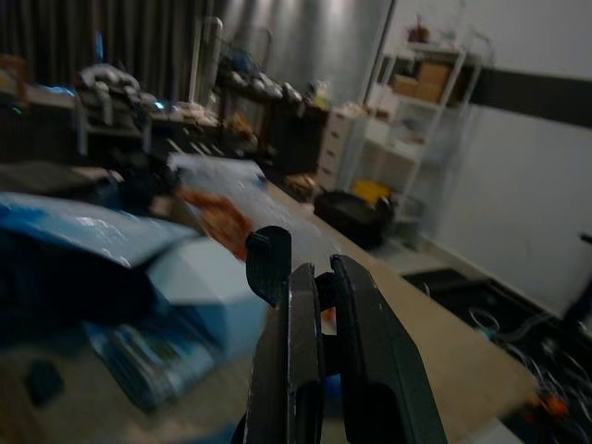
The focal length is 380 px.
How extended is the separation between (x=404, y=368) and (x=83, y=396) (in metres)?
0.269

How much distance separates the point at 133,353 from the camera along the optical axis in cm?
28.4

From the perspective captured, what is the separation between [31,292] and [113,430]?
0.118m

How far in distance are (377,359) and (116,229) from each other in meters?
0.273

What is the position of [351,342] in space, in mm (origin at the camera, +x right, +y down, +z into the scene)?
(10, 23, 71)

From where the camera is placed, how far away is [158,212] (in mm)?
497

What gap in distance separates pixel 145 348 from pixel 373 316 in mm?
262

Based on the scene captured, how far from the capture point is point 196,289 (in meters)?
0.290

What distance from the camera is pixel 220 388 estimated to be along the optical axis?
28.4 centimetres

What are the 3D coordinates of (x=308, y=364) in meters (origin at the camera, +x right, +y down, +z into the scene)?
(0.002, 0.026, 0.067)

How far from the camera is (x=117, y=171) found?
1.573 feet

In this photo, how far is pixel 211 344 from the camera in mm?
299

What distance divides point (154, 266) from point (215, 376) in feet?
0.323

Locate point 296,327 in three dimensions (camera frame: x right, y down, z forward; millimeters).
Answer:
(0, 22, 75)

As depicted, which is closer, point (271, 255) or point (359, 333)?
point (359, 333)

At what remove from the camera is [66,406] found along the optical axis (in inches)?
9.78

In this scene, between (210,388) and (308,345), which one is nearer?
(308,345)

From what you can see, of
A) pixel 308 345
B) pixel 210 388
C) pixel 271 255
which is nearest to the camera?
pixel 308 345

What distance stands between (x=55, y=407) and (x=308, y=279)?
0.247 meters

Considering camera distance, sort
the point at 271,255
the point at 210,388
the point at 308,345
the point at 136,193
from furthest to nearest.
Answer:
the point at 136,193 → the point at 210,388 → the point at 271,255 → the point at 308,345

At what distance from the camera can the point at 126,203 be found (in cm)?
48.4

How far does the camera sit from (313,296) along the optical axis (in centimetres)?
8.5

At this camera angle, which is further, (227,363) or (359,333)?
(227,363)
